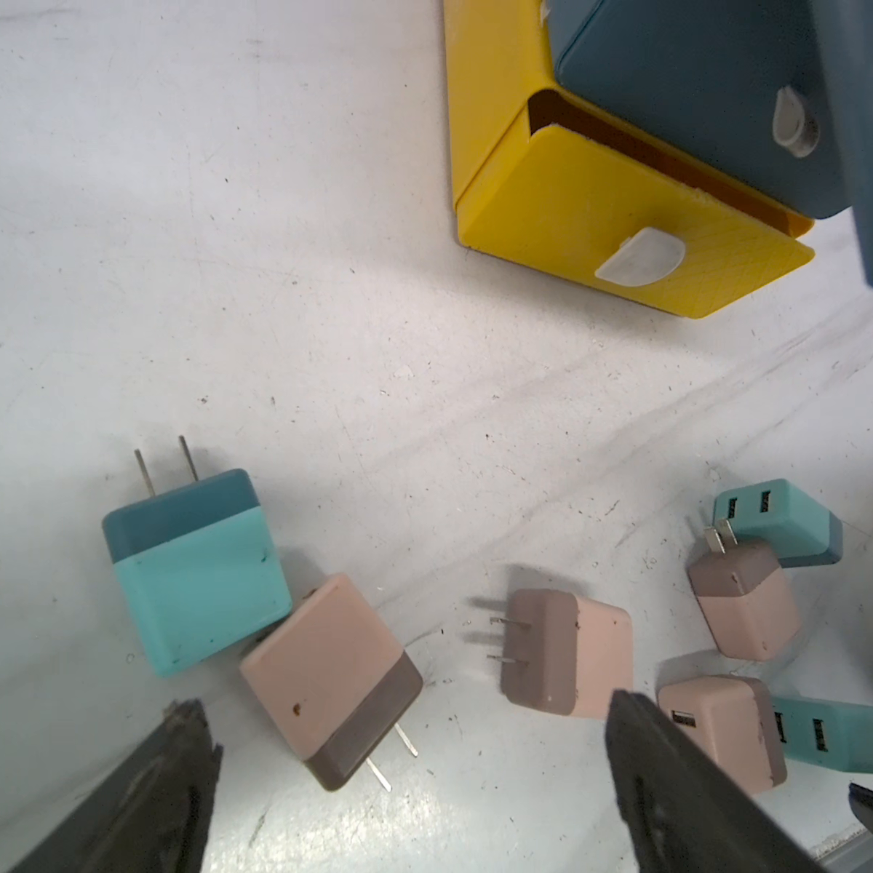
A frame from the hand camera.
Where's the peach plug at <329, 681> relative to the claw, left or right? left
How much more forward travel do the fingers need to be level with the peach plug at <329, 681>? No need to be exact. 4 cm
remaining TCP advance to the teal plug at <196, 566>? No need to be exact. 4 cm
Is the gripper lined up with the teal plug at <196, 566> to within 2 cm? Yes or no? no
